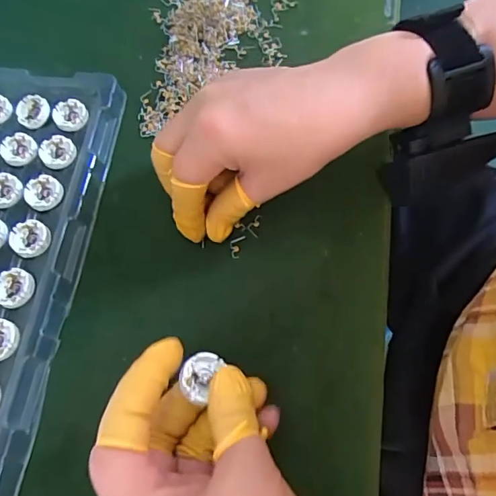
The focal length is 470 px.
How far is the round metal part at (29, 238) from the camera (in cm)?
28.4
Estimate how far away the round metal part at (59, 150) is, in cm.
31.1
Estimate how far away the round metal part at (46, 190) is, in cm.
29.7
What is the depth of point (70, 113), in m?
0.32
